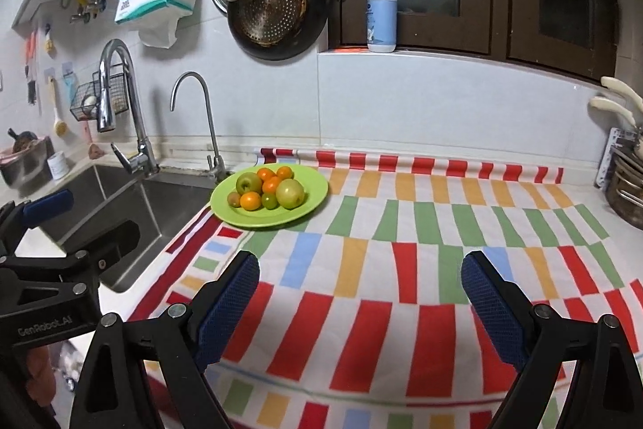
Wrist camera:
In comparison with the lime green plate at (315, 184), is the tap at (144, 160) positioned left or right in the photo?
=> left
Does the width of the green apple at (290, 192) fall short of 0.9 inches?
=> no
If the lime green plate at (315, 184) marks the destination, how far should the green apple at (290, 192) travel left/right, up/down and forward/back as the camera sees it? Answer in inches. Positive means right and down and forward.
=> (+1.1, -0.4, +3.0)
